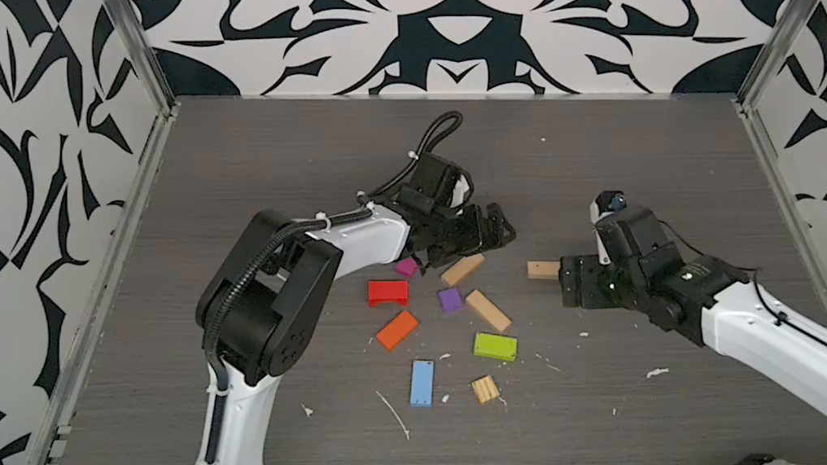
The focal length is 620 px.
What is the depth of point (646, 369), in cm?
88.5
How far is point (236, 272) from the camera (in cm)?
55.3
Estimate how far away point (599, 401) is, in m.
0.861
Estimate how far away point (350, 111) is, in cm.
125.9
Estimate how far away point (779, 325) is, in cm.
53.6
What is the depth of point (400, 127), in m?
1.245
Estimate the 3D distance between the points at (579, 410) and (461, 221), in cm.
30.8
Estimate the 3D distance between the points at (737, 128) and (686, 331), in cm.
74.5
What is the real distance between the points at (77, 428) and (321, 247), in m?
0.558
